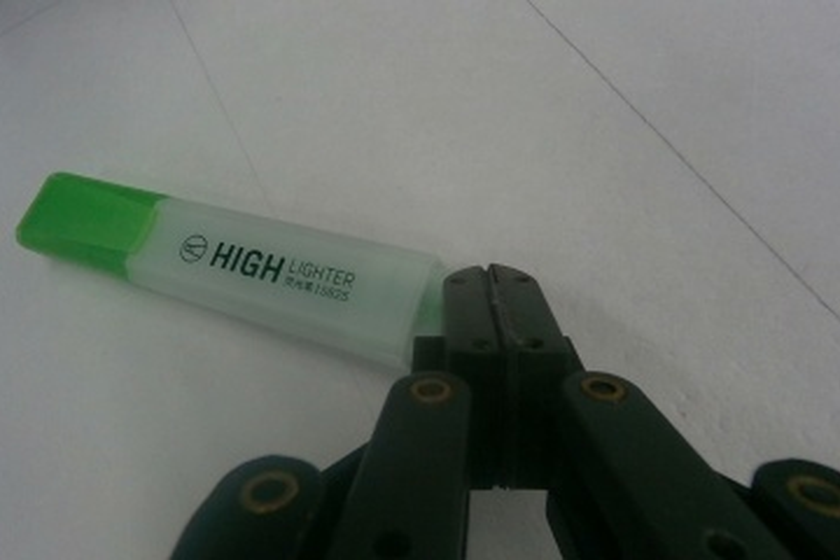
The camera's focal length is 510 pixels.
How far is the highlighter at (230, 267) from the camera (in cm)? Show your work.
Real size ≈ 2.4 cm
Edges: (217, 309), (248, 216)
Apparent size = √((248 - 217)² + (309 - 216)²) = 98 px
Distance from the camera = focal length × real size / apparent size = 510 × 2.4 / 98 = 12.5 cm
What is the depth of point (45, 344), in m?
0.136
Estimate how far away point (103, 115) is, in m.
0.160
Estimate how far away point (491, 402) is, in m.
0.075
